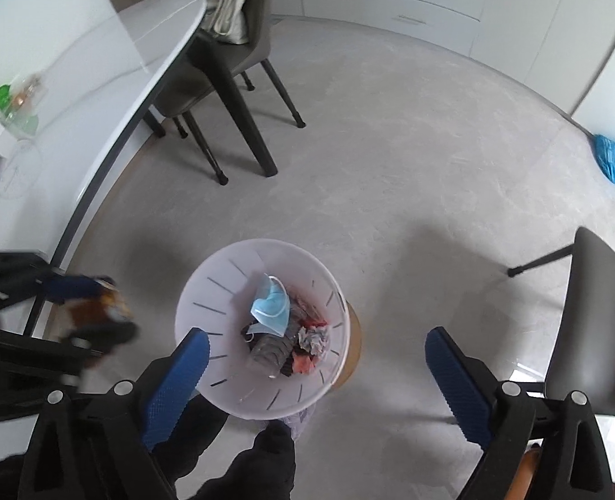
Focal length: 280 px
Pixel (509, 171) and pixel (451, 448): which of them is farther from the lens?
pixel (509, 171)

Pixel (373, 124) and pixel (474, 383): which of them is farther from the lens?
pixel (373, 124)

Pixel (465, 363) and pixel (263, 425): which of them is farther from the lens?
pixel (263, 425)

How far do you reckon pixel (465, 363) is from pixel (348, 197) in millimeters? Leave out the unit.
941

